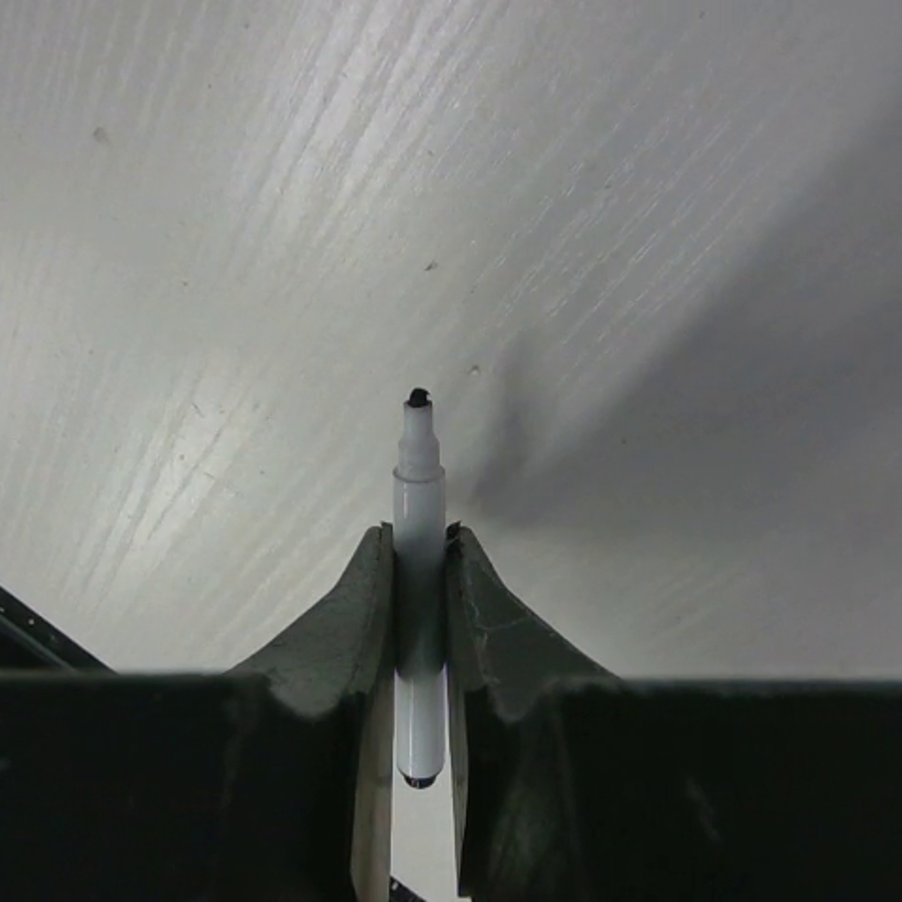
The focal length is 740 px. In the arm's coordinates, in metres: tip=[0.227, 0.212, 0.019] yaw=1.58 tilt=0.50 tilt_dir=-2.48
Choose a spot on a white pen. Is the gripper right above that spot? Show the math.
White pen: pixel (421, 703)
Going straight down, the gripper lands at: (435, 514)
Offset right in the picture ≈ 0.009 m
Offset up in the picture ≈ -0.018 m
Picture right, in the arm's axes = (cos(yaw), sin(yaw)) = (cos(1.58), sin(1.58)) = (-0.009, 1.000)
Picture up, in the arm's axes = (-sin(yaw), cos(yaw)) = (-1.000, -0.009)
Move = offset right × picture right + offset up × picture up = 0.009 × (-0.009, 1.000) + (-0.018) × (-1.000, -0.009) = (0.018, 0.009) m
New position = tip + move = (0.227, 0.212) + (0.018, 0.009) = (0.245, 0.221) m
Length of the move = √(0.018² + 0.009²) = 0.02012 m
Lined up (within 0.02 m)? 0.02012 ≥ 0.02, so no
